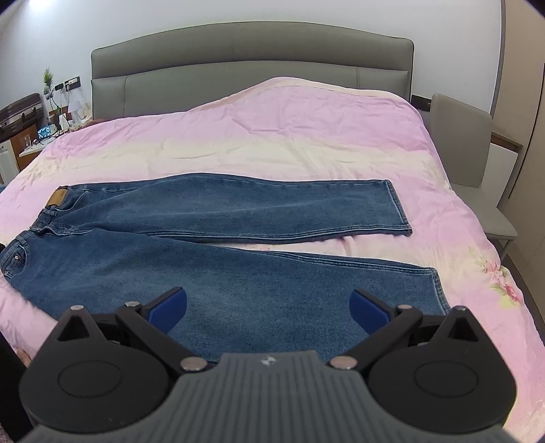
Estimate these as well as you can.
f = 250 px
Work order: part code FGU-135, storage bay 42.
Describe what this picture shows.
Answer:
A pair of jeans is spread out on a bed with a padded headboard, with a chair beside it and two dark gripper fingers in the foreground.
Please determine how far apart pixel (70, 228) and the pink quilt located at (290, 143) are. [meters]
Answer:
Straight line: 0.652 metres.
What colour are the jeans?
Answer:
The jeans are dark blue.
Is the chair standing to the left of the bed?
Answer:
No, it's on the right.
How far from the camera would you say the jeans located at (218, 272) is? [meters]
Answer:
It's roughly 0.389 metres from the lens.
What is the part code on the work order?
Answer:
The part code is FGU-135.
